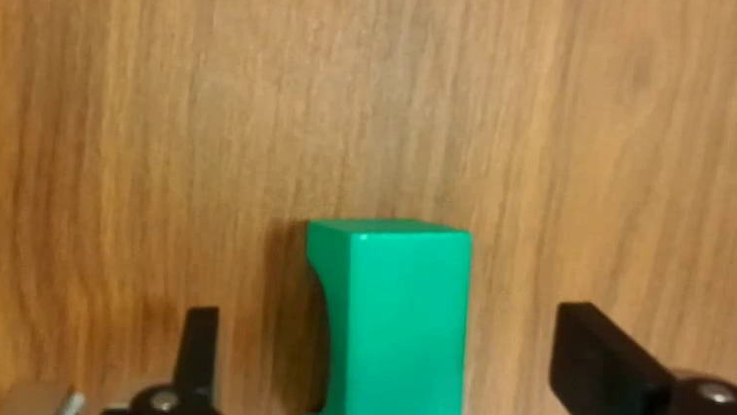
Is the green block seen at (405, 359) more remote from the camera than pixel (546, 3)? (Y/N)
Answer: N
Give me the depth of pixel (193, 42). I need it in centimetres. Reply in plain English.
Answer: 17.7 centimetres.
Find the distance between pixel (201, 34) and the camera. I need it in centimetres. Reply in plain English.
Answer: I'd estimate 17.8 centimetres.
How far is pixel (177, 300) from me, looking through this camera? I need it in centimetres. Reply in plain English.
Answer: Close to 17.9 centimetres.
distance camera pixel (461, 250)
I need it in centimetres. Reply in plain English.
Answer: 17.3 centimetres from the camera.
Could you estimate how far pixel (336, 396) is from the camera? I need it in centimetres. Reply in plain English.
Answer: It's roughly 17.0 centimetres from the lens.
